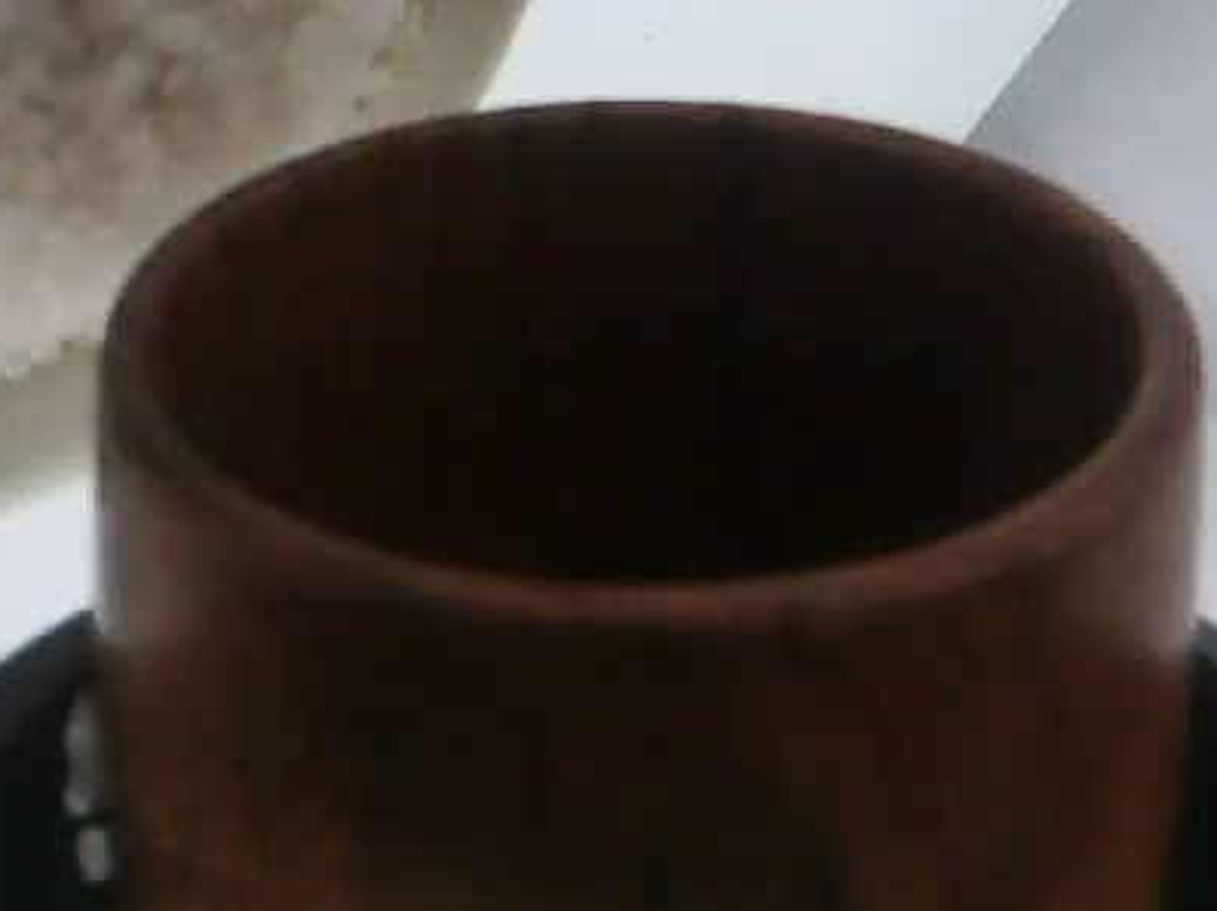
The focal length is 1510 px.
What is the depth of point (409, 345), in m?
0.12
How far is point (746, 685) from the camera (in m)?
0.07
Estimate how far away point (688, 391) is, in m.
0.13
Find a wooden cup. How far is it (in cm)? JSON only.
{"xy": [651, 621], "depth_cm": 6.8}
